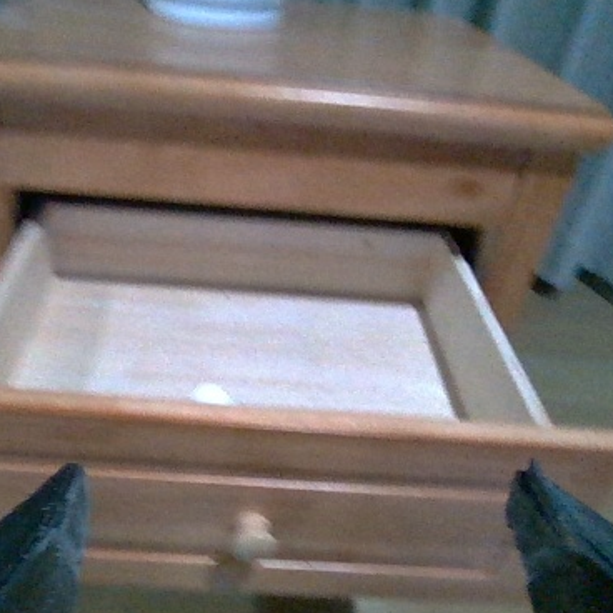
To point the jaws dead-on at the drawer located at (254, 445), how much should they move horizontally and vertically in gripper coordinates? left 0.001 m / down 0.113 m
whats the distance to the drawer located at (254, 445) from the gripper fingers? 0.193 m
